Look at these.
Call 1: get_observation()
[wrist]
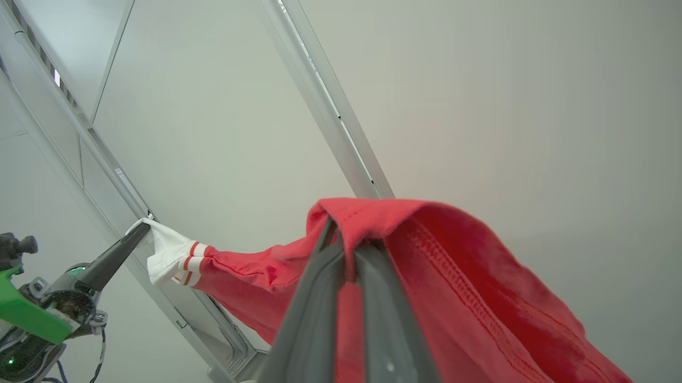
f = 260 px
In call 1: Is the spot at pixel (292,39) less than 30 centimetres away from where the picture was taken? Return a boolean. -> False
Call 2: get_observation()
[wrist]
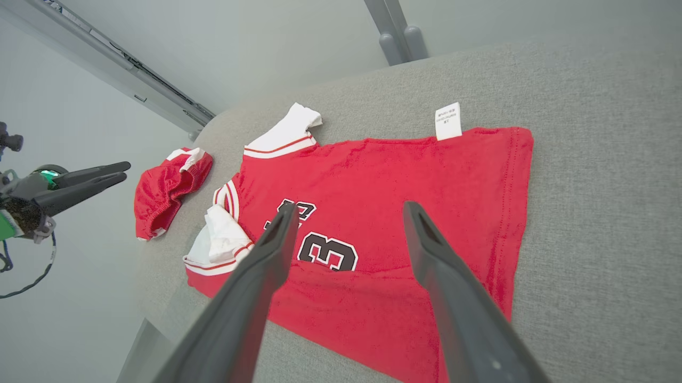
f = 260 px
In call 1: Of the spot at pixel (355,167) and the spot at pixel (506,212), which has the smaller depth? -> spot at pixel (506,212)
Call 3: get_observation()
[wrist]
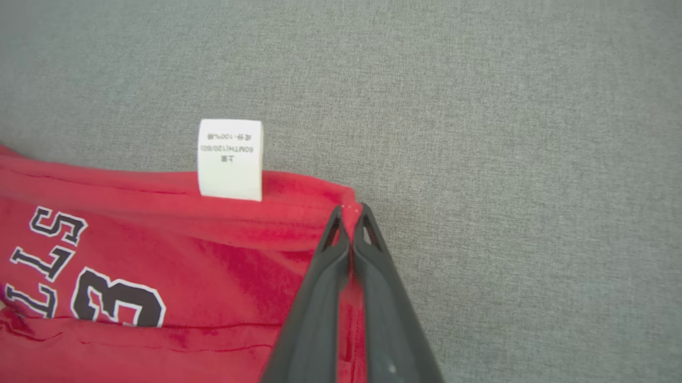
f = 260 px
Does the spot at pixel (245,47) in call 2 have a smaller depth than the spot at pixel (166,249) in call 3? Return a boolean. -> False
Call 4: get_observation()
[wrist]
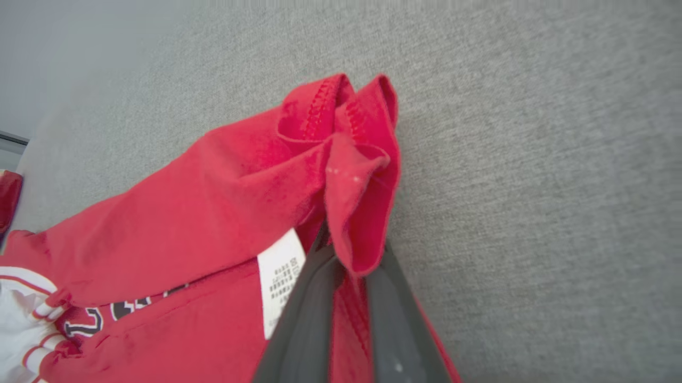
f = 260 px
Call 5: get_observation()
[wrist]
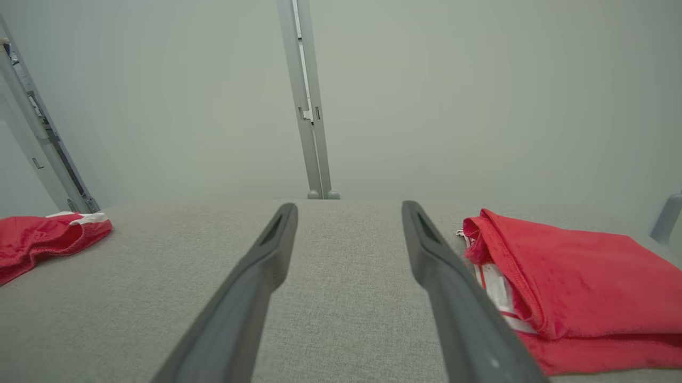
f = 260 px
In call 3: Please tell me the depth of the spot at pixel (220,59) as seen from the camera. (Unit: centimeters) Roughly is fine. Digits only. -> 21
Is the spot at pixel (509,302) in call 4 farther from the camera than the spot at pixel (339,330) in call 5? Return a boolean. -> False
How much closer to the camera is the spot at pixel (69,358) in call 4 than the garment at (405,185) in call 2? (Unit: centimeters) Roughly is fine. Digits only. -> 11
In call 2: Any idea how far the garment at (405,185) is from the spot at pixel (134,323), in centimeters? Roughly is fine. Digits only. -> 127
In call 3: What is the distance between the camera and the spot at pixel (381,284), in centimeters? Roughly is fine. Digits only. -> 7
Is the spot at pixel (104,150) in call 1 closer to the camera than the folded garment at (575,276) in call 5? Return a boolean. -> False
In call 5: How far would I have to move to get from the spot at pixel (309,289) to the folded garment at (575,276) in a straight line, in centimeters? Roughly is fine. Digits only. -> 27
